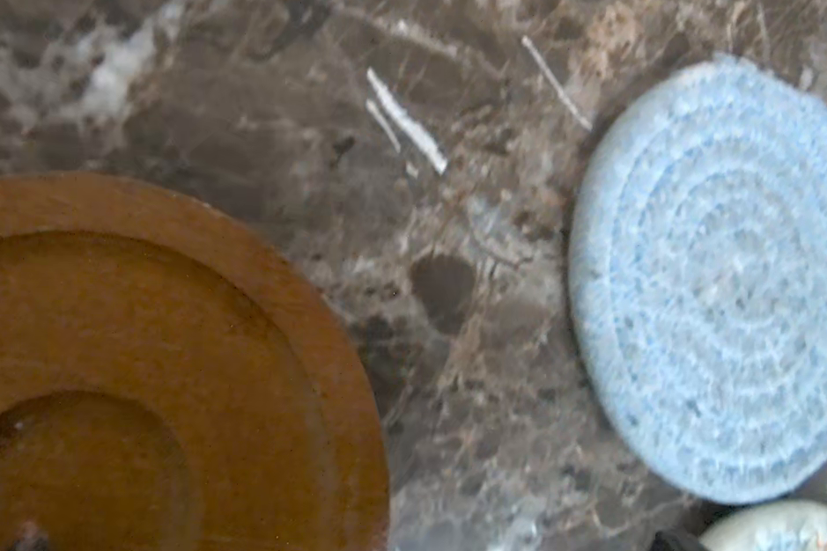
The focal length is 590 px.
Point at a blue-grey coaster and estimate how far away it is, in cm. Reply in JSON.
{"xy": [732, 260], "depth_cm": 15.0}
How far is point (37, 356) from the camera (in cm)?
9.2
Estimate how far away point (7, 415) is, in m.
0.093
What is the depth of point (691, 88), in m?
0.150
